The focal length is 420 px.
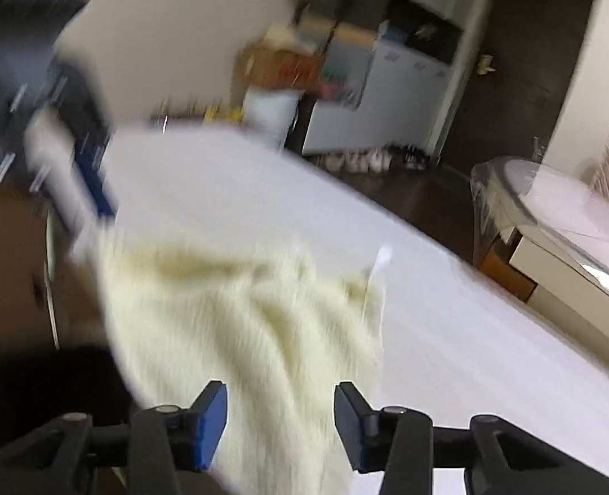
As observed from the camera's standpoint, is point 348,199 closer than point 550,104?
Yes

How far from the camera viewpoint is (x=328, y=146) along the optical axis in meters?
2.57

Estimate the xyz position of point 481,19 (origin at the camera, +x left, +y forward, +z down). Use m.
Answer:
(-1.492, 2.924, -1.939)

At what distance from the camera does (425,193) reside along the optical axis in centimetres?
282.1

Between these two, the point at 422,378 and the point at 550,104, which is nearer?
the point at 422,378

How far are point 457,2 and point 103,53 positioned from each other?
100.08 inches

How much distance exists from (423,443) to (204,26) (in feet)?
7.35

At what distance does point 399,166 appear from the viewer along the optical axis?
9.928 ft

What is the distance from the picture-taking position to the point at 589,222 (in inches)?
22.31

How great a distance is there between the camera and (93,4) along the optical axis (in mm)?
1441

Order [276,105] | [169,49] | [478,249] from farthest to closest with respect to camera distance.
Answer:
[276,105], [169,49], [478,249]

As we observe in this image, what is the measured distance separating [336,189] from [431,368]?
1.151 ft

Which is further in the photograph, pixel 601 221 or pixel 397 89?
pixel 397 89

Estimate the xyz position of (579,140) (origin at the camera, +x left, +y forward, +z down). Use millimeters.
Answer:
(-1225, 1539, -508)

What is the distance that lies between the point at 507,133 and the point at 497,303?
3167 millimetres

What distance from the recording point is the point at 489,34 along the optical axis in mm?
2972

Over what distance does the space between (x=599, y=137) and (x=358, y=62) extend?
152.1 cm

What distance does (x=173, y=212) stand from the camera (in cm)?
44.3

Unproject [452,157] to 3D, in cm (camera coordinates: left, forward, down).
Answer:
(-129.1, 347.9, -81.1)

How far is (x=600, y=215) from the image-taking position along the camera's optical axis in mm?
666

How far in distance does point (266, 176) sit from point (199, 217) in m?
0.17

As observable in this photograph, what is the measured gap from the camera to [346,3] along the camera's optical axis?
7.821ft

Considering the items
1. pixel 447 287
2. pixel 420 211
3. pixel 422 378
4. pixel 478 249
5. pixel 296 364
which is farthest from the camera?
pixel 420 211
